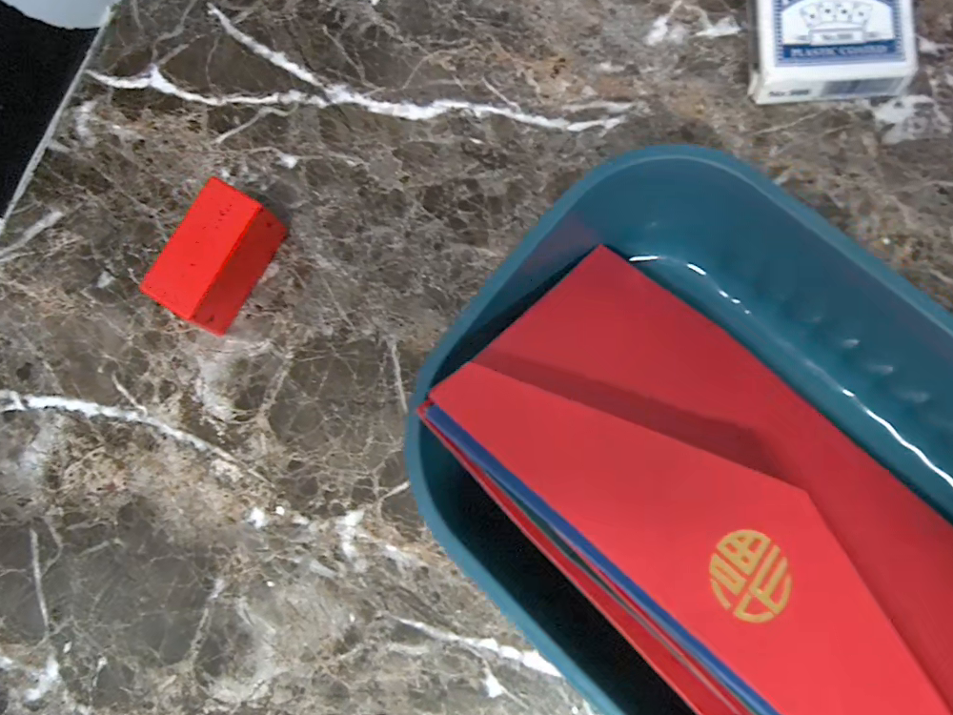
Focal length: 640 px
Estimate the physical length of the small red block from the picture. 0.058 m
